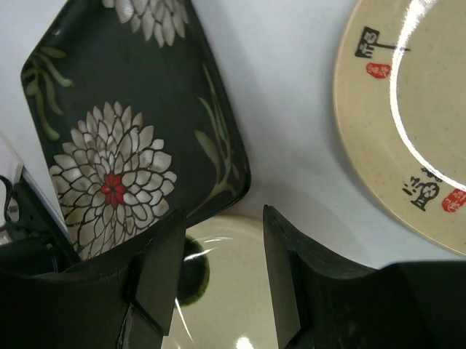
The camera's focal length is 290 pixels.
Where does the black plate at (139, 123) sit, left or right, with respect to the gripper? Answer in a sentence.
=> To center on the black plate at (139, 123), the arm must translate left.
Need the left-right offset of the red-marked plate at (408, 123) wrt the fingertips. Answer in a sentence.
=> The off-center distance of the red-marked plate at (408, 123) from the gripper centerline is 8.5 cm right.
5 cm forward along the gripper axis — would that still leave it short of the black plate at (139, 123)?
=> yes
